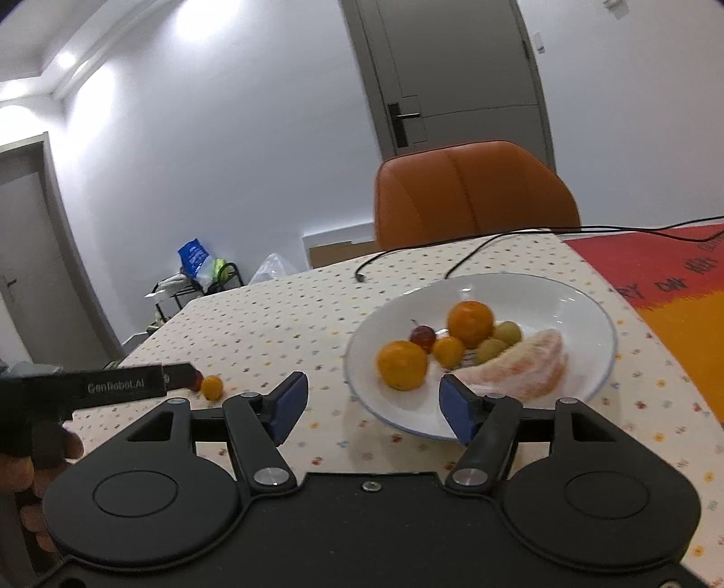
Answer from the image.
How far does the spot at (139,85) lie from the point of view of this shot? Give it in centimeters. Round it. The depth is 148 cm.
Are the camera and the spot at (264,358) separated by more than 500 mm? no
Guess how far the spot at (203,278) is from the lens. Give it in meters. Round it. About 1.79 m from the camera.
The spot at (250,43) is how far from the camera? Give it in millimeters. About 1360 mm from the camera.
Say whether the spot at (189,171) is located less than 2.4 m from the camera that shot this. yes
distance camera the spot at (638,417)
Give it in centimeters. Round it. The depth is 16 cm.
